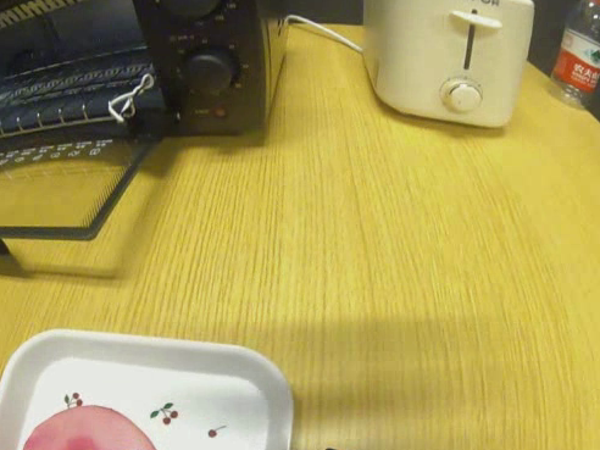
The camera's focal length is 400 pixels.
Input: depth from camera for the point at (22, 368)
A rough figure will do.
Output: 161 millimetres.
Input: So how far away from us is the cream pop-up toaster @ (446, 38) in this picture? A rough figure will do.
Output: 264 millimetres.
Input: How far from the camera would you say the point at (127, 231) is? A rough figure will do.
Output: 254 millimetres.
